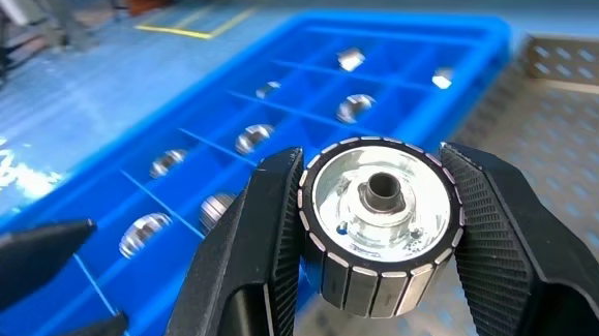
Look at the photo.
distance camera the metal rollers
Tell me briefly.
Estimated at 78mm.
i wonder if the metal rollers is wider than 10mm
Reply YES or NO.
YES
